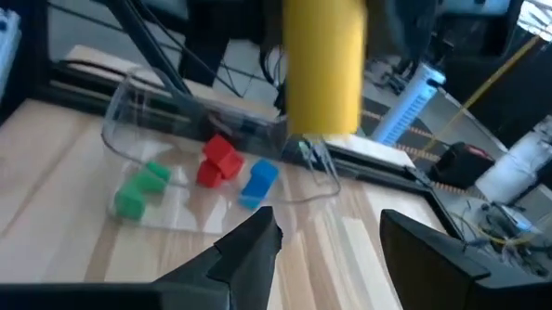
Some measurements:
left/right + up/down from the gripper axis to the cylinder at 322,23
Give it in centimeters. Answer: It needs 0.4cm to the left and 6.5cm up.
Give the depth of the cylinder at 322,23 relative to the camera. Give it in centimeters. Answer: About 9.9cm.
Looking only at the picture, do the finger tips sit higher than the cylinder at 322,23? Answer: No.
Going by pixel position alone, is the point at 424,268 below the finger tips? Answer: Yes.
